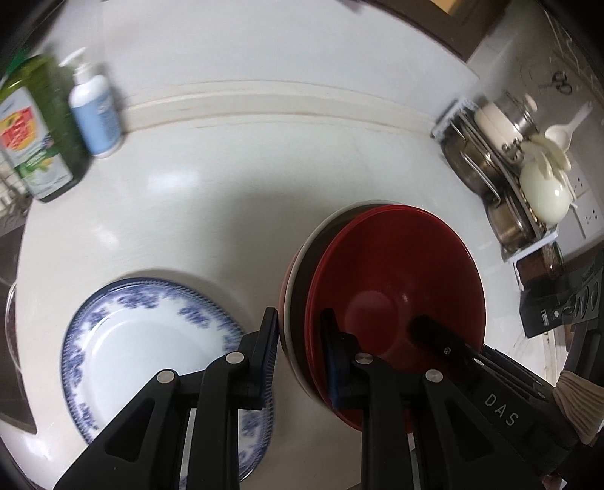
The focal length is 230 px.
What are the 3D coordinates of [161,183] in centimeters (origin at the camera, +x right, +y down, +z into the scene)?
(-17.5, -9.2, 24.6)

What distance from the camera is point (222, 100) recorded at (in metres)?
0.293

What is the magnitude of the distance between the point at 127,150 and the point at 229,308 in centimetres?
28.6

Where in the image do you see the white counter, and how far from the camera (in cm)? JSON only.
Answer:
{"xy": [234, 211], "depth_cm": 25.7}

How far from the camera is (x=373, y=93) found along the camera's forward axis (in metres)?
0.364

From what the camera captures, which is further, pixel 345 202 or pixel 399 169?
pixel 399 169

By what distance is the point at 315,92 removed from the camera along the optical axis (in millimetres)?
336

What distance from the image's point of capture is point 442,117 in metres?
0.452

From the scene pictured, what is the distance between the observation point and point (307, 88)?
325mm

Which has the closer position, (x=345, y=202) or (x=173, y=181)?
(x=173, y=181)

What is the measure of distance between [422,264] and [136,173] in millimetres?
341

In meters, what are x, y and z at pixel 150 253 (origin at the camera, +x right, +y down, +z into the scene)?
(-0.160, -0.003, 0.212)

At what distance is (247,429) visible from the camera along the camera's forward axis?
0.153 metres

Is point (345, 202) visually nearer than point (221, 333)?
No

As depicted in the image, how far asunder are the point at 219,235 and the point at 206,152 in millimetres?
136

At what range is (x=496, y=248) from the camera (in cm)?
40.1

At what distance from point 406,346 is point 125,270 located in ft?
0.900

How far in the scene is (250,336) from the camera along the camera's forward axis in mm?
95
